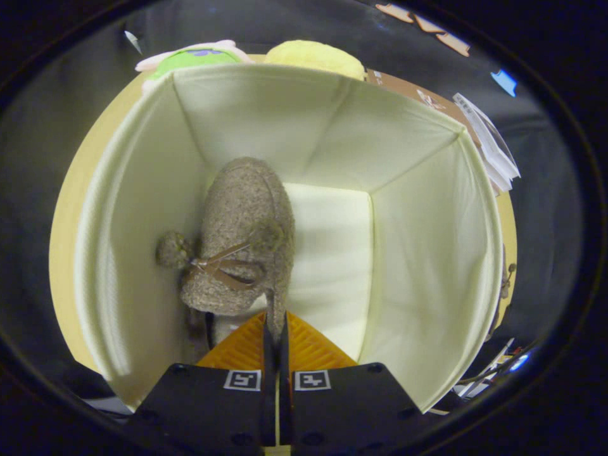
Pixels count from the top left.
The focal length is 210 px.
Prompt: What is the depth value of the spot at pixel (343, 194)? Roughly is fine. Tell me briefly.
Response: Looks like 247 mm.

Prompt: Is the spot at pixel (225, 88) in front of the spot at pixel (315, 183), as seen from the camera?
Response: Yes.

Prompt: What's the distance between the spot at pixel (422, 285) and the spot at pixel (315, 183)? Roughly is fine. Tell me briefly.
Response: About 167 mm.

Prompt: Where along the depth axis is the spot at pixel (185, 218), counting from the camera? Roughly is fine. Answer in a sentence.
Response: The depth is 140 mm.

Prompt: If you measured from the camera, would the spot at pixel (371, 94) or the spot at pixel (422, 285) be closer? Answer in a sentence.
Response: The spot at pixel (371, 94) is the nearer one.

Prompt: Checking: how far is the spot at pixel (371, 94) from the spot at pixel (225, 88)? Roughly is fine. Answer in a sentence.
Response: The distance is about 88 mm.

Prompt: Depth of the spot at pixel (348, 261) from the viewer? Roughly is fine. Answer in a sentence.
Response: The depth is 231 mm.

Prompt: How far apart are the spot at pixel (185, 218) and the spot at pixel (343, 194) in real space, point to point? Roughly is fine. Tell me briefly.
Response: 179 mm

